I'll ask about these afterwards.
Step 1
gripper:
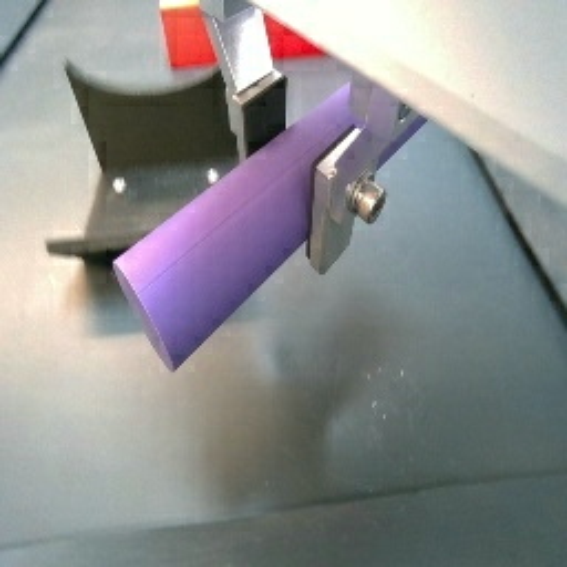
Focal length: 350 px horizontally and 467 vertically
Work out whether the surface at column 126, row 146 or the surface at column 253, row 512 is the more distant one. the surface at column 126, row 146
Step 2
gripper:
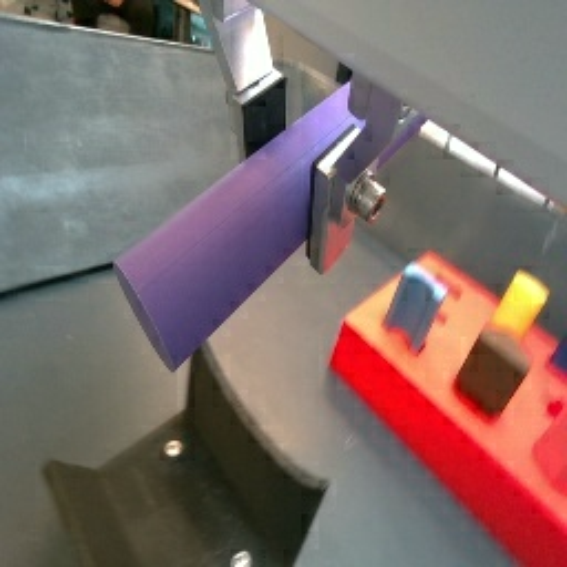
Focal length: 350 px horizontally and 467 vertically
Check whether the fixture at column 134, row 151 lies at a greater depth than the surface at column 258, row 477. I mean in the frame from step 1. yes
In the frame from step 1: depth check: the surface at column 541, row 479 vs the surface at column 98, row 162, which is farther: the surface at column 98, row 162
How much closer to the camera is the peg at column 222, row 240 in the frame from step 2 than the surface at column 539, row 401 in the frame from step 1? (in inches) 3.5 inches
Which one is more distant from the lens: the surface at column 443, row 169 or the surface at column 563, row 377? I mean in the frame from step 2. the surface at column 443, row 169
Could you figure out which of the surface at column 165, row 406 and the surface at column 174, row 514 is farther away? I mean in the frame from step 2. the surface at column 165, row 406
